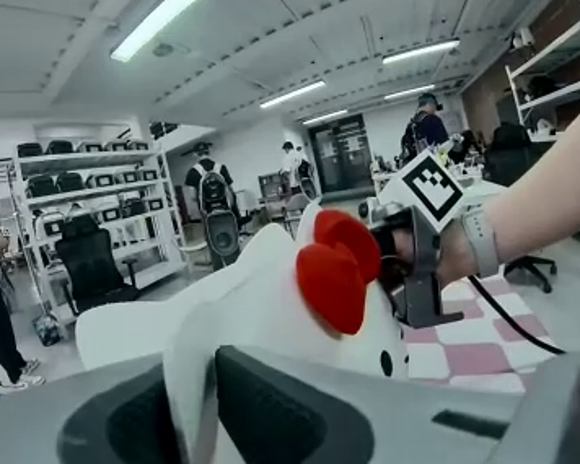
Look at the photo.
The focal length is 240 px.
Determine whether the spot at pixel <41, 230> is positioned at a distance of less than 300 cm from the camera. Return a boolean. true
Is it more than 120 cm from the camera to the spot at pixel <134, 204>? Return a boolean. true
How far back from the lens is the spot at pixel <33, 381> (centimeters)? 97.3 cm
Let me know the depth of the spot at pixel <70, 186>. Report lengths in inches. 73.3 in
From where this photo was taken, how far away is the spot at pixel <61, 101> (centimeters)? 203.6 cm
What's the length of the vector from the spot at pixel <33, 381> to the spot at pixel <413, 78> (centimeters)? 789.1 cm
